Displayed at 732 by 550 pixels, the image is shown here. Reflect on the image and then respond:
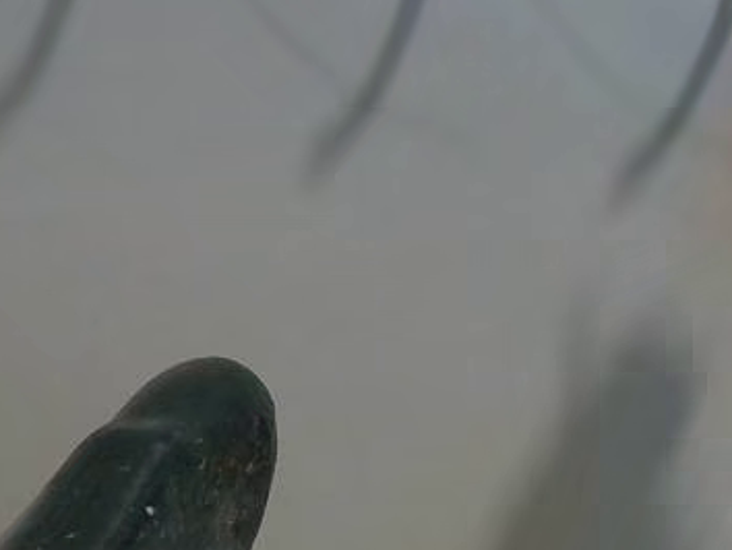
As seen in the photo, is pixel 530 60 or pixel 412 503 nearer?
pixel 530 60

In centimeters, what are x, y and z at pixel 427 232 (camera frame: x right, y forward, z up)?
(1.3, 17.3, 0.9)

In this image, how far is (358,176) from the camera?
17.0 centimetres

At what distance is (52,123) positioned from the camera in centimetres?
17.0

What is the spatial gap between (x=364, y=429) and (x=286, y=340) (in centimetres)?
2.6

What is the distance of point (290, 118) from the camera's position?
168mm

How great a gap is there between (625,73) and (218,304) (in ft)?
0.31

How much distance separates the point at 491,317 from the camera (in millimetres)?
178

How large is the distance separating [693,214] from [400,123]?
0.06 meters

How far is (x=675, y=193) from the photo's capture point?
0.554ft

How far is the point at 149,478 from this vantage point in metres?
0.07

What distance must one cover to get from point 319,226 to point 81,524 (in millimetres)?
111

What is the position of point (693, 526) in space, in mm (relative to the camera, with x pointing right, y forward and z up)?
(79, 191, -61)

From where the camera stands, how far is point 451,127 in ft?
0.55

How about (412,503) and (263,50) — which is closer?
(263,50)

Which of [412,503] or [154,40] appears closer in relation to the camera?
[154,40]

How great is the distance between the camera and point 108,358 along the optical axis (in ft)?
0.60

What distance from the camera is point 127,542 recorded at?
6.6 centimetres

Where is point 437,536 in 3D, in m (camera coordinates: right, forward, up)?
(0.017, 0.193, -0.061)

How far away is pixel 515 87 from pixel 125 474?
0.386 feet

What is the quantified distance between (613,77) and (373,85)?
0.05 metres
